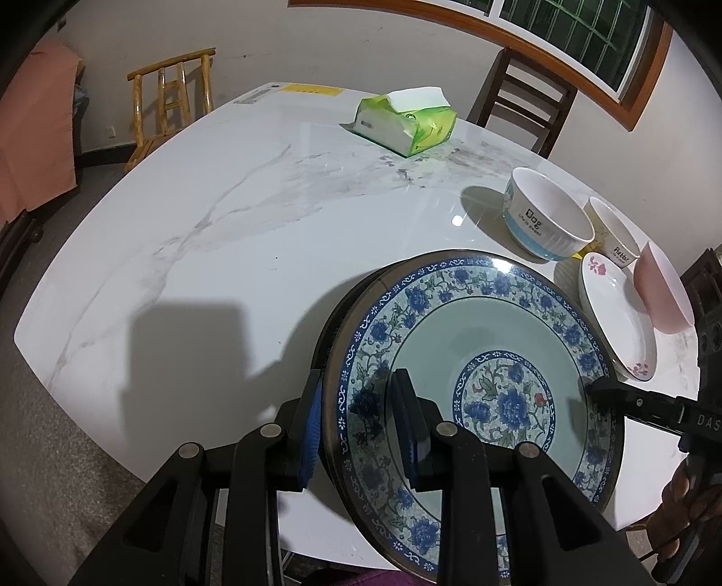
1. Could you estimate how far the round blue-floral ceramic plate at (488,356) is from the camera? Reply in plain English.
The z-distance from the camera to the round blue-floral ceramic plate at (488,356) is 15.5 centimetres.
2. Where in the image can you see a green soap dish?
This image doesn't seem to have a green soap dish in it.
